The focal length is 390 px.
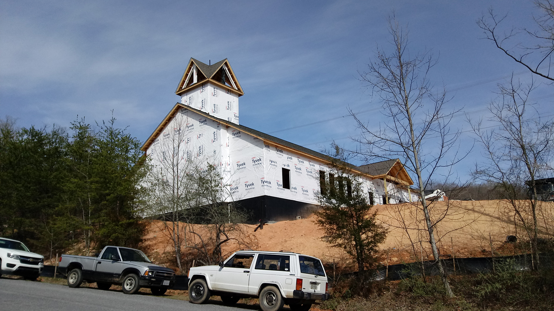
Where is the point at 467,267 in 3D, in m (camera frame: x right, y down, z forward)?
(6.43, 3.79, 13.13)

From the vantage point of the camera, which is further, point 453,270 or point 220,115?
point 220,115

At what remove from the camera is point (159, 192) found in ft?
76.1

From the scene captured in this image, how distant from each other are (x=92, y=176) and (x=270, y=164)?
11766 mm

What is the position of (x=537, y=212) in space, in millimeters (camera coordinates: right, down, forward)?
(12799, 2800, 19109)

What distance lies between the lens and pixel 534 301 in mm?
10617

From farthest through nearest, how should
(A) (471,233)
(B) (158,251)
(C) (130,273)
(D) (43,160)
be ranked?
(D) (43,160), (B) (158,251), (A) (471,233), (C) (130,273)

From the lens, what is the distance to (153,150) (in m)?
35.1

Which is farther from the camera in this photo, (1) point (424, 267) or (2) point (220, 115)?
(2) point (220, 115)

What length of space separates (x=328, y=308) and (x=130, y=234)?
14.8m

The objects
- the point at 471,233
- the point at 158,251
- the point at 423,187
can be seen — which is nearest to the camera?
the point at 423,187

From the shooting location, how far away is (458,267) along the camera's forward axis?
44.4ft

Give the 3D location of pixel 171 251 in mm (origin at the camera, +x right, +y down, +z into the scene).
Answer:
(-6315, 5774, 23391)

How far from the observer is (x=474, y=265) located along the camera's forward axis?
1301cm

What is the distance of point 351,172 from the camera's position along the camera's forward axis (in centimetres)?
1595

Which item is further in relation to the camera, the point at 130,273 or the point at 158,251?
the point at 158,251

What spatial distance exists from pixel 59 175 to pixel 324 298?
964 inches

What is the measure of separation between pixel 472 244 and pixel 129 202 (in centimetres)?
1937

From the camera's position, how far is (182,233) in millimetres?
25094

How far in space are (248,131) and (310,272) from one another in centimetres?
1852

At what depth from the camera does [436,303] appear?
38.0 feet

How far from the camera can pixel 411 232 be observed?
73.0 feet

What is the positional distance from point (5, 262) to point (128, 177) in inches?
352
